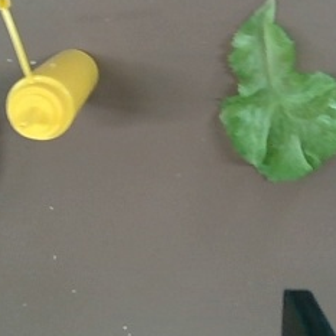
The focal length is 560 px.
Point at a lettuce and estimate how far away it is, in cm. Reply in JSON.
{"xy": [284, 104], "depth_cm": 52.3}
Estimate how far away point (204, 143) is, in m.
0.545
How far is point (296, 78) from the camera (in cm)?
51.7
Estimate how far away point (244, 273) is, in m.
0.574
